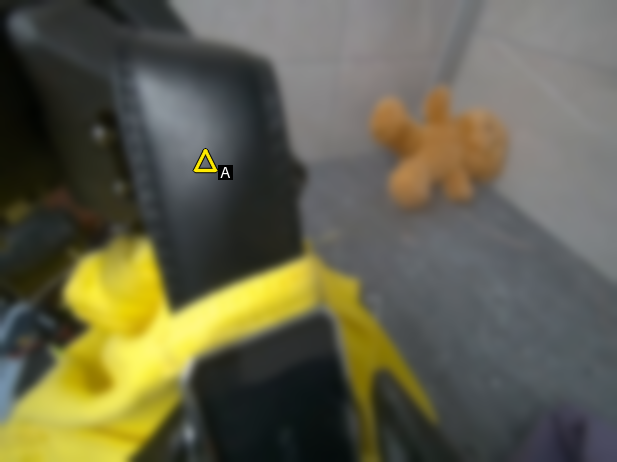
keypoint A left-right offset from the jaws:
left: 0.02 meters
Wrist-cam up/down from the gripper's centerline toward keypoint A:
up
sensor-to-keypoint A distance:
0.06 meters
